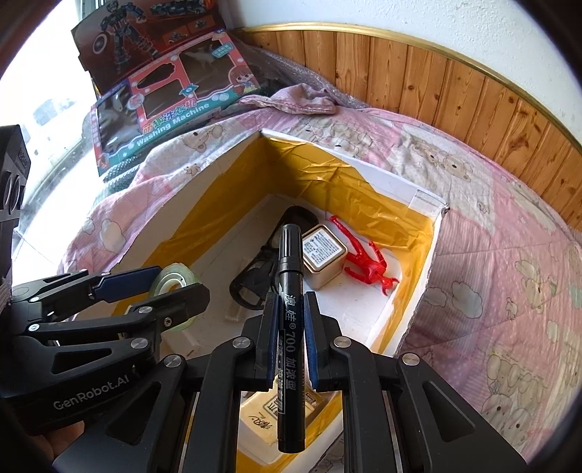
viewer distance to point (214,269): 28.3 cm
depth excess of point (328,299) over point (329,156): 3.7 cm
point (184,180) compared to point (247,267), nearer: point (247,267)
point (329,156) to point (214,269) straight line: 19.9 cm
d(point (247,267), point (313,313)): 17.1 cm
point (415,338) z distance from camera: 21.3 cm
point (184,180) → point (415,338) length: 45.3 cm
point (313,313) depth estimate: 10.0 cm
